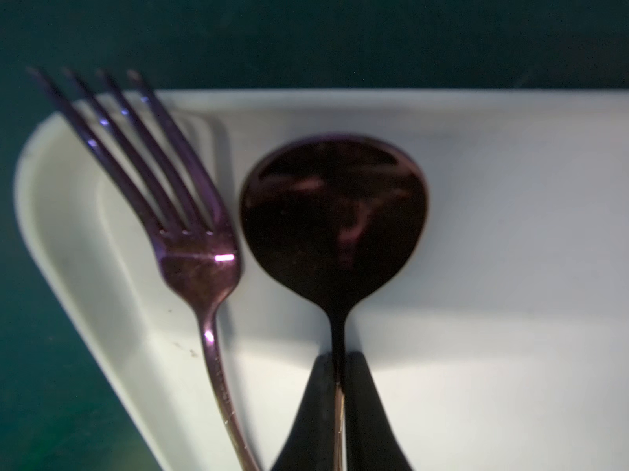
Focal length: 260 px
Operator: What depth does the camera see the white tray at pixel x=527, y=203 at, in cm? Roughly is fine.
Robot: 6 centimetres.
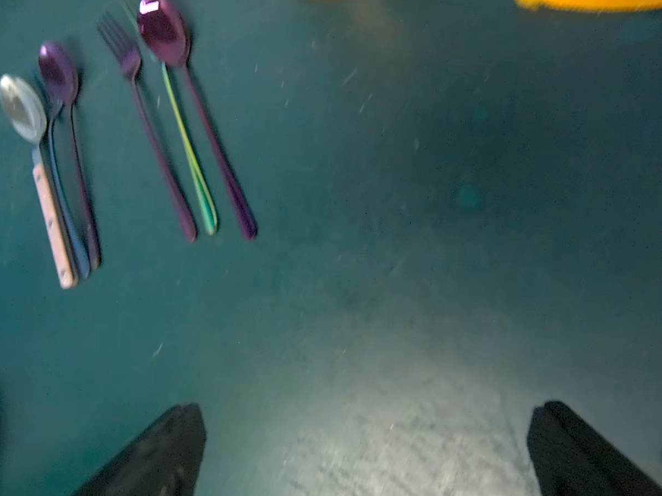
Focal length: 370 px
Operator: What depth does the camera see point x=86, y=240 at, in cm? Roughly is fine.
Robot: 34 centimetres.
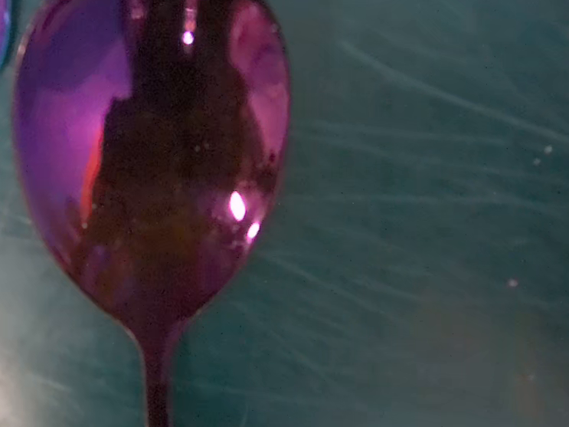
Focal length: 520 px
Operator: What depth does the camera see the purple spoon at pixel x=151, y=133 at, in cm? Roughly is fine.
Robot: 8 centimetres.
